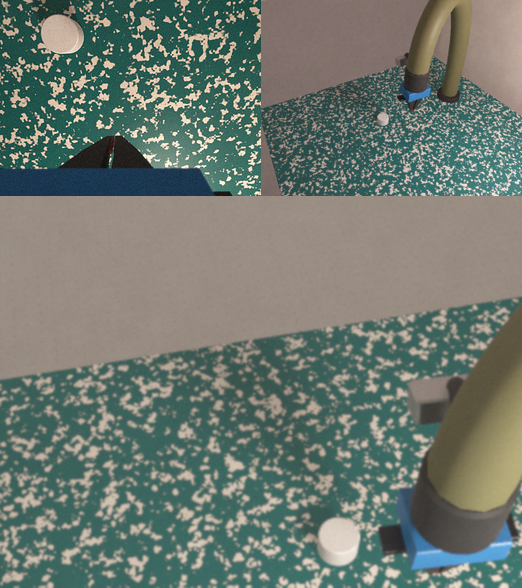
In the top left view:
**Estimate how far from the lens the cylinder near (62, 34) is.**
Looks like 0.19 metres.

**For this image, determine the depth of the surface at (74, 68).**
0.22 metres from the camera.

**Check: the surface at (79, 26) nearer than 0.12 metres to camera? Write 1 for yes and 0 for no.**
0

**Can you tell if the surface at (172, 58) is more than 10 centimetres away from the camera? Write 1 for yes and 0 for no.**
1

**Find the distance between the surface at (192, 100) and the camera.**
About 0.24 metres from the camera.

